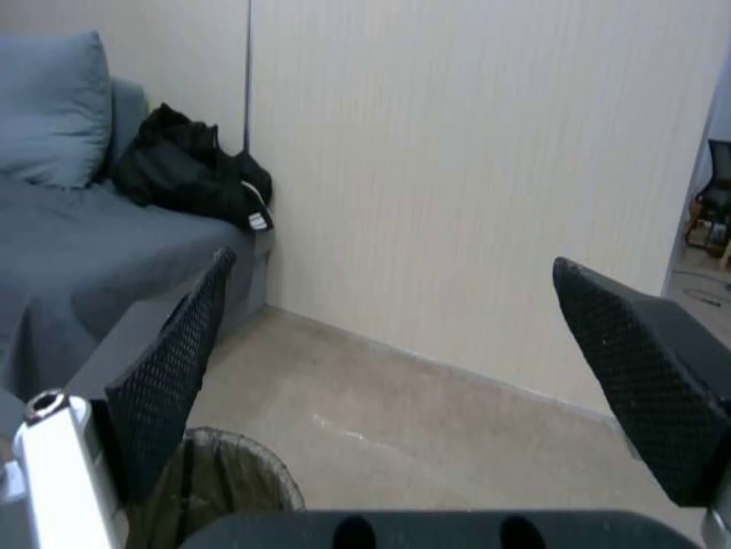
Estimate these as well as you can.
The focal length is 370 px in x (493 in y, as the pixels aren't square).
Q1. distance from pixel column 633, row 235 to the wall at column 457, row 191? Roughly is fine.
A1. About 48 cm

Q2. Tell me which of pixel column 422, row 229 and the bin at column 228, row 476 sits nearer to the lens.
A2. The bin at column 228, row 476

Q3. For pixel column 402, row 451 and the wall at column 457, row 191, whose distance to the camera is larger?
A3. The wall at column 457, row 191

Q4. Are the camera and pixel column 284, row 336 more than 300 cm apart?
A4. No

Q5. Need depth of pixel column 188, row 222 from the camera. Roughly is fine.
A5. About 102 cm

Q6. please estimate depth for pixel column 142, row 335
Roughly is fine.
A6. About 8 cm

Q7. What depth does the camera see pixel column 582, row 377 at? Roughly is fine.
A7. About 111 cm

